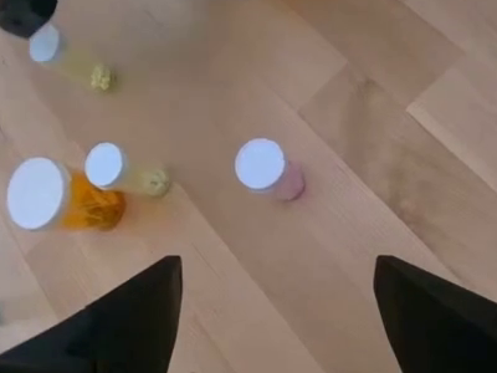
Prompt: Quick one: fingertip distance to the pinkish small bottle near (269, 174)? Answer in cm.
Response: Roughly 9.9 cm.

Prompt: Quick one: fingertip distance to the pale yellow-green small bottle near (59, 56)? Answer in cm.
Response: Roughly 23.8 cm.

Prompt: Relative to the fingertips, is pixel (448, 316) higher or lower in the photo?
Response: Lower.

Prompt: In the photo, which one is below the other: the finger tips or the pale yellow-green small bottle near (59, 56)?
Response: The finger tips.

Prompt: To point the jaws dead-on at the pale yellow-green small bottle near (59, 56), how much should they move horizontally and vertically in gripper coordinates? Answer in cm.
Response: 13.5 cm to the left, 5.4 cm up.

